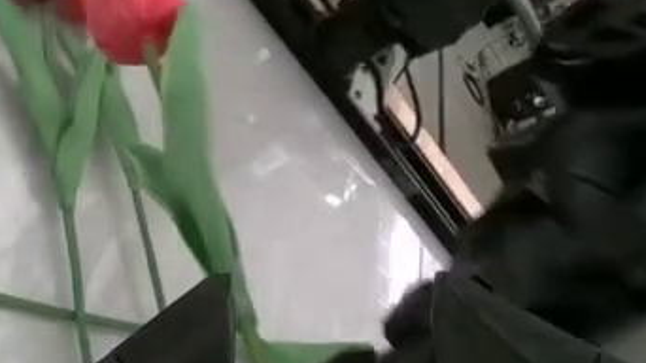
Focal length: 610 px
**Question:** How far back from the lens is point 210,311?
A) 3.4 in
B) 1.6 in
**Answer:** A

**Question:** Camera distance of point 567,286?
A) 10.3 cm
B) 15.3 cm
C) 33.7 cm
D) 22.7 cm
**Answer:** B

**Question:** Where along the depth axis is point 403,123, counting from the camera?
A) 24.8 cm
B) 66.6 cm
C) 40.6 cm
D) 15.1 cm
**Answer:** B

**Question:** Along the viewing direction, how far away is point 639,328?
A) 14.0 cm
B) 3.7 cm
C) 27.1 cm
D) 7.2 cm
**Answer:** A

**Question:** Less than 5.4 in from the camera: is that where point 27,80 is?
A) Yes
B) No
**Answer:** B

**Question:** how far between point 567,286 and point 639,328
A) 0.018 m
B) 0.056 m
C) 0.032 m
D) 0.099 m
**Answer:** A

